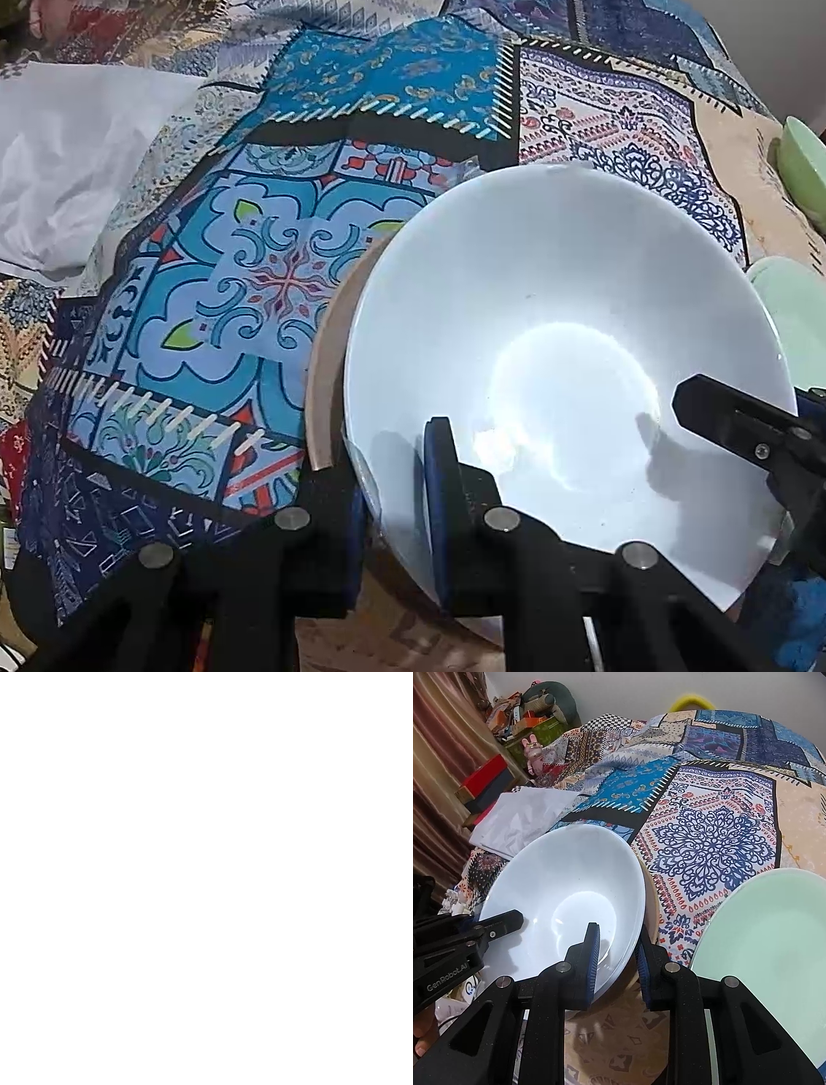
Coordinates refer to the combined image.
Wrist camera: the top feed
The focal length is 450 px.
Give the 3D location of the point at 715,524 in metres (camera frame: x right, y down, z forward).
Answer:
(0.100, 0.063, 0.114)

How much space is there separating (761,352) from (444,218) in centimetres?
12.0

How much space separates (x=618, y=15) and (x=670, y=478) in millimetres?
679

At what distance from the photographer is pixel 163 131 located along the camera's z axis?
361 mm

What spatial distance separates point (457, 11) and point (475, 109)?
0.283 meters

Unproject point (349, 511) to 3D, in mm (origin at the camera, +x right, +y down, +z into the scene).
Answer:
(-12, 35, 83)

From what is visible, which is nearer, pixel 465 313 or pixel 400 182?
pixel 465 313

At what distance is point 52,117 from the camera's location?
0.345 meters

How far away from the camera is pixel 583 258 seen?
15.1 centimetres

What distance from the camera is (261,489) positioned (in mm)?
150

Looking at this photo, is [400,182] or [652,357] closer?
[652,357]

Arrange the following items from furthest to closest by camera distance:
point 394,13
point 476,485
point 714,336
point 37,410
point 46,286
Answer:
point 394,13, point 46,286, point 37,410, point 714,336, point 476,485

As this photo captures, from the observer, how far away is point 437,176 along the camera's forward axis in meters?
0.227

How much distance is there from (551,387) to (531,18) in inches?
20.70

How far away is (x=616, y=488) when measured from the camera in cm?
14.0

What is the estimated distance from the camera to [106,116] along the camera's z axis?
14.10 inches

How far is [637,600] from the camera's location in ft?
0.179
